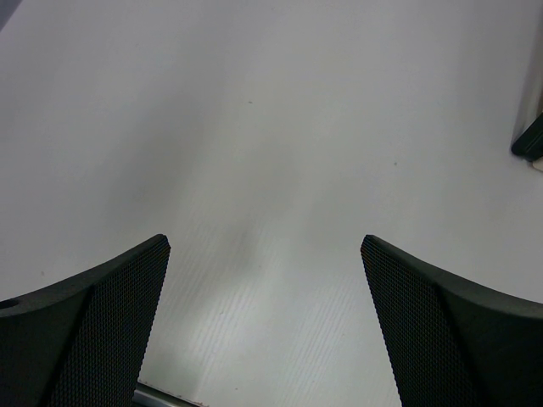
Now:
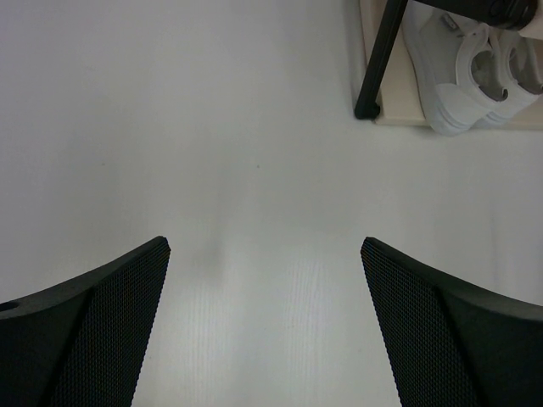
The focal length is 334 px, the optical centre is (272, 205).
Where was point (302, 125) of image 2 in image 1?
[454, 139]
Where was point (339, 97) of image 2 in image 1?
[502, 125]
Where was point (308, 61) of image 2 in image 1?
[482, 76]
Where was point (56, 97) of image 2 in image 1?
[231, 23]
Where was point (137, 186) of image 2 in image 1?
[273, 135]
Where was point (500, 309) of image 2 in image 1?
on the gripper
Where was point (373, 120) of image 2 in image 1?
[531, 161]
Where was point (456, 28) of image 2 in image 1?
out of view
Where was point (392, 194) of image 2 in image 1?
[525, 249]
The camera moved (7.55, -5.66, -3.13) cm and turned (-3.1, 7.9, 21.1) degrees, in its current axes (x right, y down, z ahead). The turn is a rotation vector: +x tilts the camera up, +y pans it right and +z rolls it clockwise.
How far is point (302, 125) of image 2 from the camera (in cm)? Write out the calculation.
Match in image 1: (454, 139)
Lens distortion: small
With the camera's turn undone = (454, 139) rotated by (3.1, -7.9, -21.1) degrees = (365, 74)
Parallax in x = 365 - 302 = 63 px
Pixels from centre = 365 - 272 = 93 px
Depth = (focal length * move right - pixels from centre * move ahead) / parallax = (334 * 7.55 - 93 * (-3.13)) / 63 = (2521.7 - (-291.09)) / 63 = 2812.79 / 63 = 44.6 cm
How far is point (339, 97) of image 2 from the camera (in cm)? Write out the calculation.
Match in image 1: (502, 125)
Lens distortion: small
With the camera's turn undone = (502, 125) rotated by (3.1, -7.9, -21.1) degrees = (401, 47)
Parallax in x = 401 - 339 = 62 px
Pixels from centre = 401 - 272 = 129 px
Depth = (focal length * move right - pixels from centre * move ahead) / parallax = (334 * 7.55 - 129 * (-3.13)) / 62 = (2521.7 - (-403.77)) / 62 = 2925.47 / 62 = 47.2 cm
